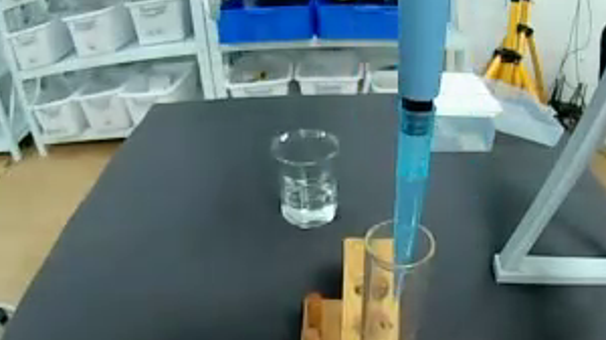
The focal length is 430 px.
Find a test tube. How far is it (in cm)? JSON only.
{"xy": [396, 284], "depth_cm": 12.5}
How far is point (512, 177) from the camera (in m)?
0.499
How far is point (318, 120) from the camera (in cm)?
63.2
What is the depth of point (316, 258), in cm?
40.7
